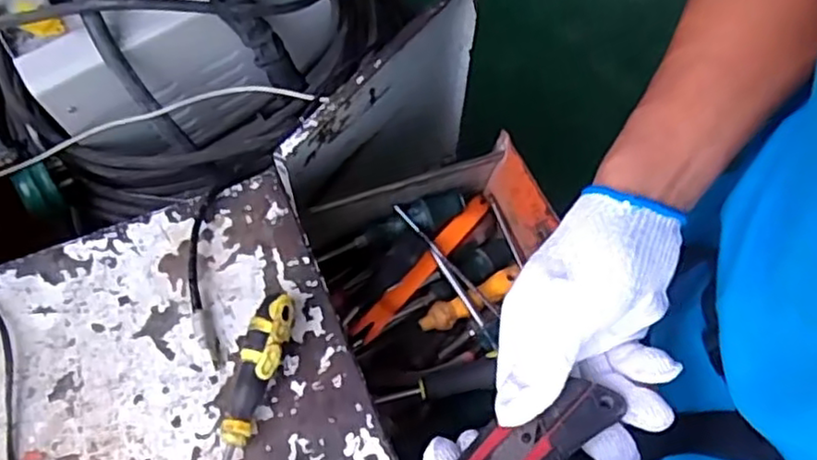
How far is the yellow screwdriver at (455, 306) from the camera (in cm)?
63.1
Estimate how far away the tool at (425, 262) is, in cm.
64.0
